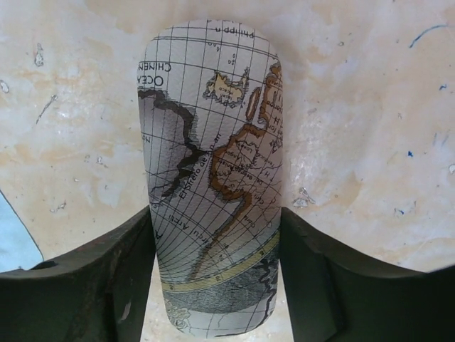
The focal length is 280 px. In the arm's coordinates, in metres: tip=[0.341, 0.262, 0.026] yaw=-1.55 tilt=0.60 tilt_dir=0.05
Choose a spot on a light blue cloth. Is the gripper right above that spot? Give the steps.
Light blue cloth: at (19, 252)
Going straight down, the gripper lands at: (220, 211)
Offset right in the picture ≈ -0.124 m
Offset up in the picture ≈ -0.034 m
Picture right, in the arm's axes = (cos(yaw), sin(yaw)) = (cos(-1.55), sin(-1.55)) = (0.021, -1.000)
Picture up, in the arm's axes = (-sin(yaw), cos(yaw)) = (1.000, 0.021)
Move = offset right × picture right + offset up × picture up = -0.124 × (0.021, -1.000) + (-0.034) × (1.000, 0.021) = (-0.037, 0.123) m
Target = tip + move = (0.341, 0.262) + (-0.037, 0.123) = (0.304, 0.385) m
Distance to move = √((-0.037)² + 0.123²) = 0.128 m
Lined up (within 0.02 m)? 0.128 ≥ 0.02, so no
